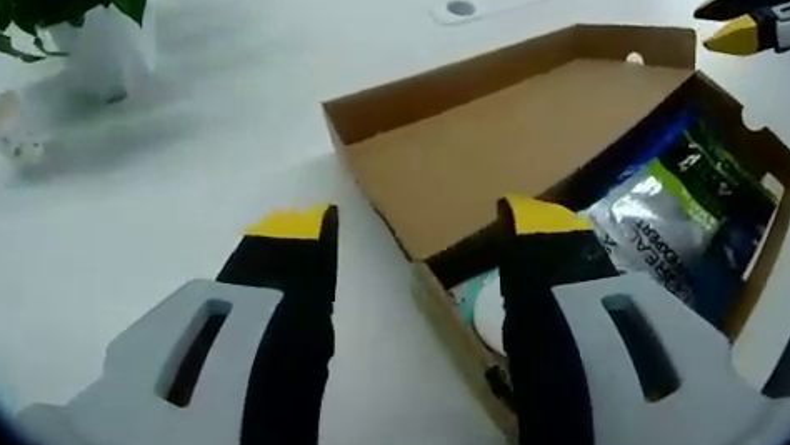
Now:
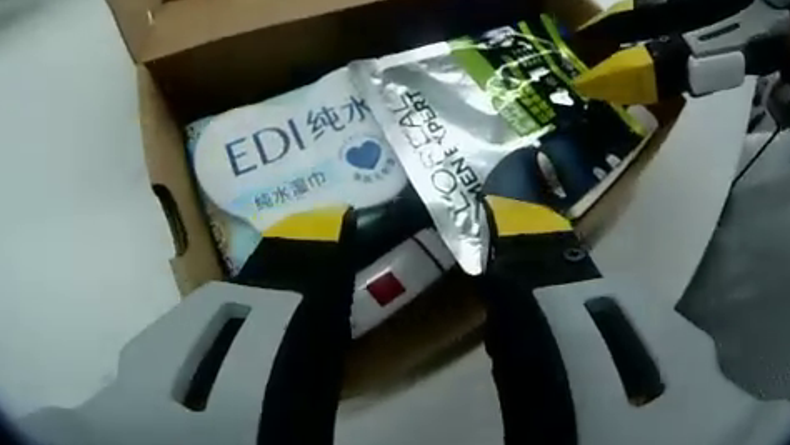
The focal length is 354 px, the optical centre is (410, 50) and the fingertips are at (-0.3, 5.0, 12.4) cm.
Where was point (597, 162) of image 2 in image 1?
[753, 234]
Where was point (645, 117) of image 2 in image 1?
[776, 185]
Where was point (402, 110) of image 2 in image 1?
[636, 238]
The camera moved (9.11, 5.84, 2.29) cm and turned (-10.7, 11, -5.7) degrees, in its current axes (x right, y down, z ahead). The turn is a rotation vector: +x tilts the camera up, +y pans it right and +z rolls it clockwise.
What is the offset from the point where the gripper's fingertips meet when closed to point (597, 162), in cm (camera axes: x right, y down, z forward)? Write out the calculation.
Same point in image 1: (753, 234)
Lens distortion: too large to triangulate
Estimated depth ≈ 16.8 cm
Right of the camera ≈ 10.3 cm
Down from the camera ≈ 6.2 cm
From the fingertips = (right, down, depth) − fingertips = (10.3, 6.2, 16.8) − (-0.3, 5.0, 12.4) = (10.6, 1.2, 4.4) cm
Is that point where the fingertips would close? no
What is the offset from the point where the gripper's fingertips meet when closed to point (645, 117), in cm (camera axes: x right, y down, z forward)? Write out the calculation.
Same point in image 1: (776, 185)
Lens distortion: too large to triangulate
Estimated depth ≈ 20.4 cm
Right of the camera ≈ 16.4 cm
Down from the camera ≈ 4.7 cm
From the fingertips = (right, down, depth) − fingertips = (16.4, 4.7, 20.4) − (-0.3, 5.0, 12.4) = (16.7, -0.3, 8.0) cm
Is that point where the fingertips would close? no
